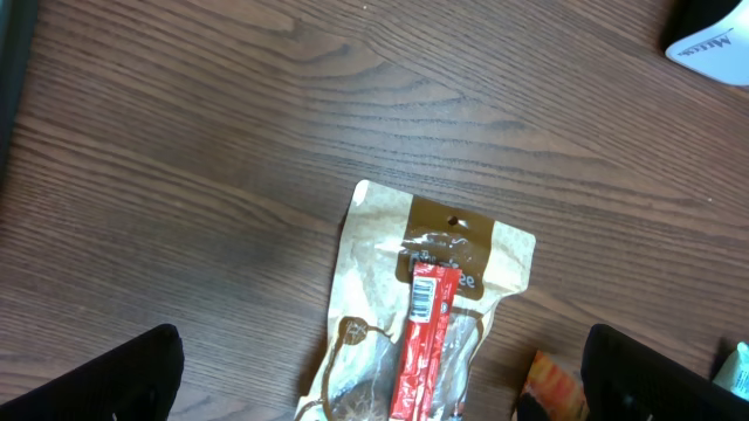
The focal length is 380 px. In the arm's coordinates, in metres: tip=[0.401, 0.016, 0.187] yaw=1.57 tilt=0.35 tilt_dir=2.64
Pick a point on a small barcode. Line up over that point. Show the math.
Small barcode: at (423, 292)
Going straight down, the gripper lands at: (331, 218)
Offset right in the picture ≈ 0.061 m
Offset up in the picture ≈ -0.047 m
Picture right, in the arm's axes = (cos(yaw), sin(yaw)) = (cos(1.57), sin(1.57)) = (0.001, 1.000)
Picture up, in the arm's axes = (-sin(yaw), cos(yaw)) = (-1.000, 0.001)
Move = offset right × picture right + offset up × picture up = 0.061 × (0.001, 1.000) + (-0.047) × (-1.000, 0.001) = (0.047, 0.061) m
New position = tip + move = (0.401, 0.016) + (0.047, 0.061) = (0.448, 0.077) m
Distance to move = √(0.047² + 0.061²) = 0.077 m
Lined up before moving (within 0.02 m)? 0.077 ≥ 0.02, so no
